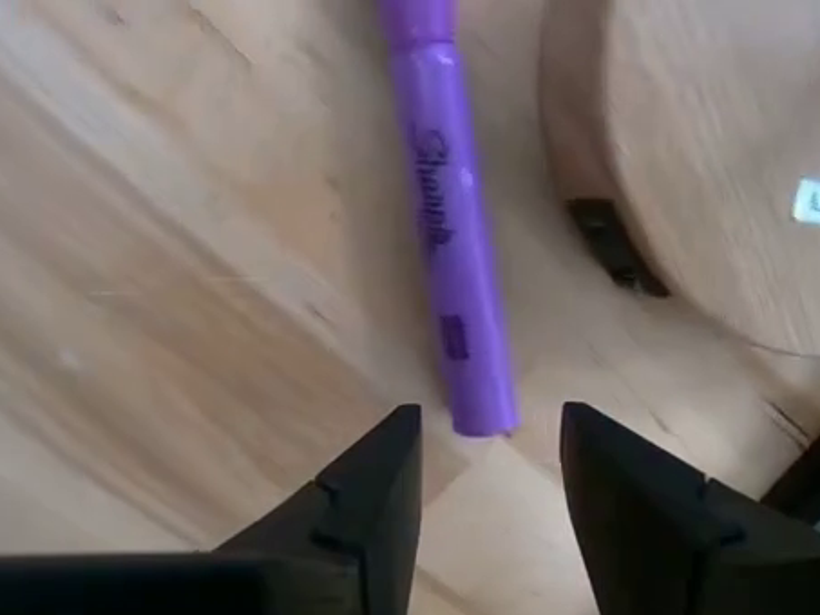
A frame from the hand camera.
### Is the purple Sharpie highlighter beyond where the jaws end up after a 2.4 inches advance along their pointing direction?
no

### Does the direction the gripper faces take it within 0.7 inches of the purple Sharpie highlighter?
no

